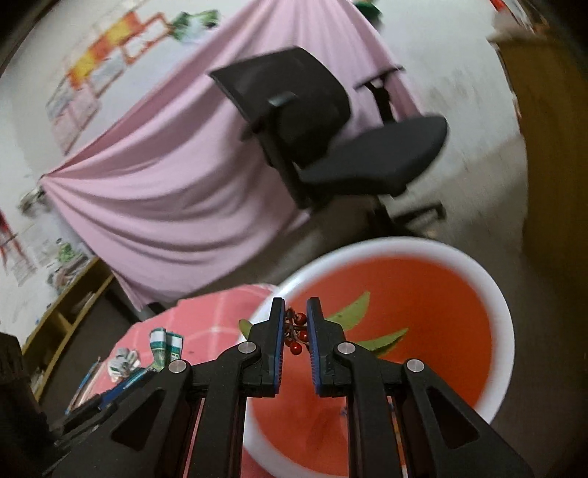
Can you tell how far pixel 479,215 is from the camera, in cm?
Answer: 76.0 cm
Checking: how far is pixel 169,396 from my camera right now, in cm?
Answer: 4.9 cm
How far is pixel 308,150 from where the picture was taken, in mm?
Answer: 788 mm
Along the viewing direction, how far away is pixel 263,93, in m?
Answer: 0.609 m
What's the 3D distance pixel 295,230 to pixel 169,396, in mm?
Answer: 1082 mm
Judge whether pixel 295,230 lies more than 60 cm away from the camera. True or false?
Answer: true
